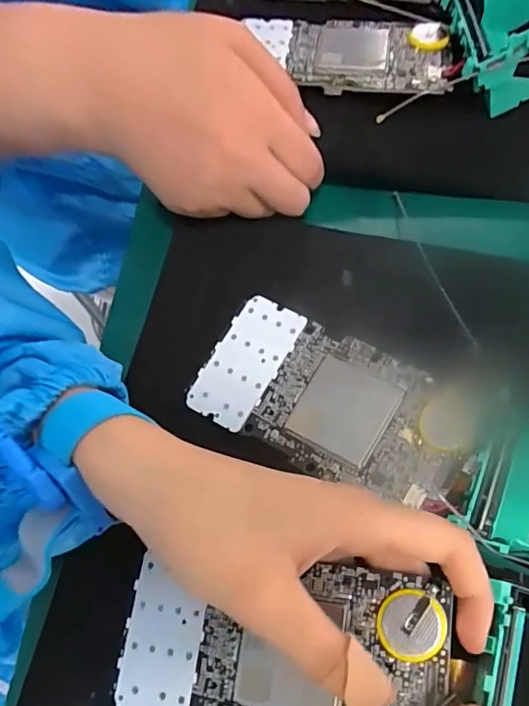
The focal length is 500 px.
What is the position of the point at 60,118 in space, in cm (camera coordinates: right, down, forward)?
(-9.4, -10.6, 27.6)

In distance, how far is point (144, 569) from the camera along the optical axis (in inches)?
8.14

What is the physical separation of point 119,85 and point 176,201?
0.05 metres

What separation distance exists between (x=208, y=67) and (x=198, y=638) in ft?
0.79

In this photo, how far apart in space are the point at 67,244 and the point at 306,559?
0.45m

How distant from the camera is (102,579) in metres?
0.27

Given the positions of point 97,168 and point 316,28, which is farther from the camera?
point 97,168

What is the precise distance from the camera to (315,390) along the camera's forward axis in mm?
230

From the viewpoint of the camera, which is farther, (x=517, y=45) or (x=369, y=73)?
(x=369, y=73)

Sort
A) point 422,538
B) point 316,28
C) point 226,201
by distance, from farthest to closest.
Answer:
point 316,28 → point 226,201 → point 422,538

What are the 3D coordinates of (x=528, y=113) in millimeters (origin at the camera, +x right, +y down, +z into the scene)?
(159, -136, 304)

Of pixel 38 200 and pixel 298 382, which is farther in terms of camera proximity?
pixel 38 200

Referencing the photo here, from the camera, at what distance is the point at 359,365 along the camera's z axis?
230 millimetres

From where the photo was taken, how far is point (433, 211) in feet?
0.97

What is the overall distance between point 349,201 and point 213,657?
249 millimetres

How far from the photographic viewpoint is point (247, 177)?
0.852 feet

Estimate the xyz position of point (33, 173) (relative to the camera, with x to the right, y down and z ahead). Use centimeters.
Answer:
(-18.6, -14.0, 47.5)

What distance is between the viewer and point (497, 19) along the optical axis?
0.32 metres

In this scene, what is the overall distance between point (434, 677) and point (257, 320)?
0.17 m

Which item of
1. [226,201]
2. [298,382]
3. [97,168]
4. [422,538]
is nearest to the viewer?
[422,538]

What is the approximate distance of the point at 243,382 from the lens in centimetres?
24.2

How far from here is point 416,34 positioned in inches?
12.78

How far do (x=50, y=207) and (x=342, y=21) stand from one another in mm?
297
